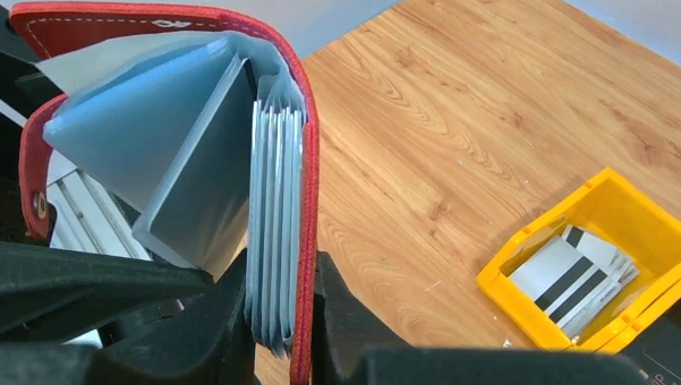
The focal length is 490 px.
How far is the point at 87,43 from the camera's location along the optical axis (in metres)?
0.129

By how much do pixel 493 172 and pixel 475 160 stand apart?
28mm

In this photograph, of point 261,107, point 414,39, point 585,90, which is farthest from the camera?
point 414,39

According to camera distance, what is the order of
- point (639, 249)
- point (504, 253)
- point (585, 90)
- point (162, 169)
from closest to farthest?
point (162, 169), point (504, 253), point (639, 249), point (585, 90)

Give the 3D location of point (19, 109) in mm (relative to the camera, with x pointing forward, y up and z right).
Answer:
(170, 31, -118)

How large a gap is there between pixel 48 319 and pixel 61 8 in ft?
0.344

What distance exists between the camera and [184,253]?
5.63 inches

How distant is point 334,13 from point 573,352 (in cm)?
79.0

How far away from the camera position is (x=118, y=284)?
0.483 ft

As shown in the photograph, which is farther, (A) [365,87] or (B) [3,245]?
(A) [365,87]

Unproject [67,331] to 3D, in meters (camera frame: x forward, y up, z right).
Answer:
(0.170, -0.051, -0.099)

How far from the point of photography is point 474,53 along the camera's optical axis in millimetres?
734

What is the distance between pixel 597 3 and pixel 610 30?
0.045m

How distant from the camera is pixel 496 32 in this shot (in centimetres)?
75.8

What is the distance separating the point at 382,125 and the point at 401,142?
38mm

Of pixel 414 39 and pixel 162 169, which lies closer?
pixel 162 169

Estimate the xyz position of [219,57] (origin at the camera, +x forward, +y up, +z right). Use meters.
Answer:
(0.124, 0.035, -0.031)

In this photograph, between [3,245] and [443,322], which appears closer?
[3,245]

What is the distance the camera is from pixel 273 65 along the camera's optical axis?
123 mm

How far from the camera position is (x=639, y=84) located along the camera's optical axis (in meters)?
0.692

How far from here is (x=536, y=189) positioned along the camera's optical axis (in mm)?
607

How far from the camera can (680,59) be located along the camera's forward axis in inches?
28.05

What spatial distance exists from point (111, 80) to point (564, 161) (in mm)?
611
